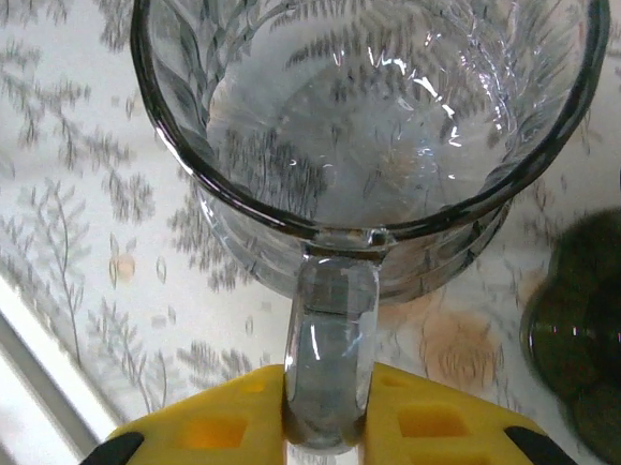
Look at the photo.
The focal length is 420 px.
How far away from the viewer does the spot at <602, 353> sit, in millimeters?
141 millimeters
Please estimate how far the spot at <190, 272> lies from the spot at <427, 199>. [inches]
4 inches
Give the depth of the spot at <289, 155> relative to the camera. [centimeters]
16 centimeters
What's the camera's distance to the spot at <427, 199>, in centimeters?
16 centimeters
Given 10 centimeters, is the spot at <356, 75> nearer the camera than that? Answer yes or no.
no
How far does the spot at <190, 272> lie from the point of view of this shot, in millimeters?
161 millimeters
